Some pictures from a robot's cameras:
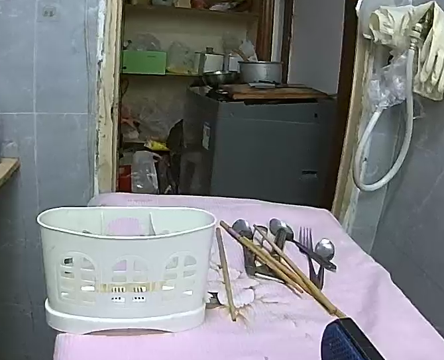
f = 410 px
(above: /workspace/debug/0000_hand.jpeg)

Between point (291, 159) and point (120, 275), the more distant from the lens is point (291, 159).
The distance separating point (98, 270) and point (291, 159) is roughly 123.4 centimeters.
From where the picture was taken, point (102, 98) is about 98.2 centimeters away.
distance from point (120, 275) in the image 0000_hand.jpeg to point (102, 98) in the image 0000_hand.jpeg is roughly 68.6 centimeters
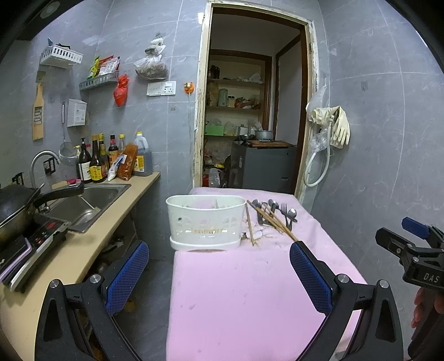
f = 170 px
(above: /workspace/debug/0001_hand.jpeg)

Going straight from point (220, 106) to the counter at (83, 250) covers 216.0 centimeters.
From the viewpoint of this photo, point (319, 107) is 80.6 centimeters away.
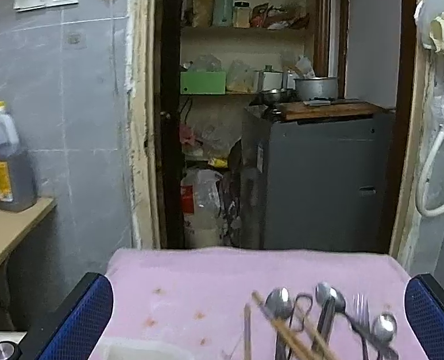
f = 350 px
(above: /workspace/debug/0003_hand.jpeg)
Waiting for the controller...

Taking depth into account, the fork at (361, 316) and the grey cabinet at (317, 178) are 82.0 centimeters apart.
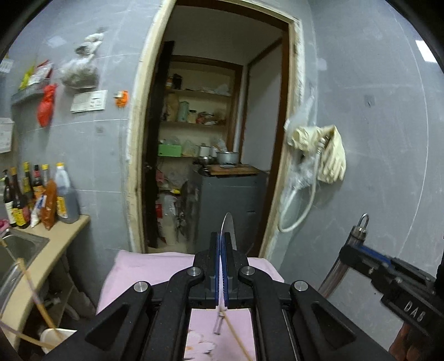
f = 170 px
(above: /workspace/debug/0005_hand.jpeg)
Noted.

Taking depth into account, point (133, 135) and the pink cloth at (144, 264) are 47.9 centimeters apart.
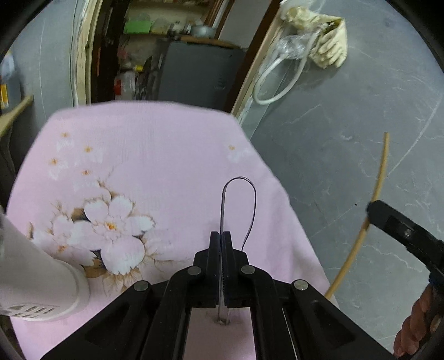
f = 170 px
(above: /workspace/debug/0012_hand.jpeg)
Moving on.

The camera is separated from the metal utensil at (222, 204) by 23.8 centimeters.
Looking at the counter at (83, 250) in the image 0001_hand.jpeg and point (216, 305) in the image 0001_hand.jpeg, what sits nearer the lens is point (216, 305) in the image 0001_hand.jpeg.
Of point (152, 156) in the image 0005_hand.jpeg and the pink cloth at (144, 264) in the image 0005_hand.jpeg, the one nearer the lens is the pink cloth at (144, 264) in the image 0005_hand.jpeg.
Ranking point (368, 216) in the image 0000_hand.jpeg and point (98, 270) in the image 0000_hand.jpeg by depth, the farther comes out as point (368, 216) in the image 0000_hand.jpeg.
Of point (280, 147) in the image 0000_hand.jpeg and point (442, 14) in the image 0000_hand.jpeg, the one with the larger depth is point (280, 147) in the image 0000_hand.jpeg.
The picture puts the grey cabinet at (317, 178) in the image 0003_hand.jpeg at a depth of 122.0 centimeters.
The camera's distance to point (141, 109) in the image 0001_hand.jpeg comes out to 84.3 centimeters.
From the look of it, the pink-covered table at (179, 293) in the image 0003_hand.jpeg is 48.6 centimeters from the camera.
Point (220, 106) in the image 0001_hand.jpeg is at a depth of 202.5 centimeters.
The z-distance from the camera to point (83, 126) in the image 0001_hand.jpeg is 76.1 centimeters.
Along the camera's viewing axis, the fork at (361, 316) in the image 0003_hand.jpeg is 43.7 centimeters out.
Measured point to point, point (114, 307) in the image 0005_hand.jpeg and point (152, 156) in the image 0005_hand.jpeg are 155.9 centimeters apart.
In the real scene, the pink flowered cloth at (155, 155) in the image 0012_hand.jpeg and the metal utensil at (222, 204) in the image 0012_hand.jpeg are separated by 13.2 centimeters, point to point.
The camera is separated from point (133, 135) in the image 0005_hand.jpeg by 59.3 centimeters.
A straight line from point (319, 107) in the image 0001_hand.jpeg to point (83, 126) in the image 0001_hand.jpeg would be 146.3 centimeters long.
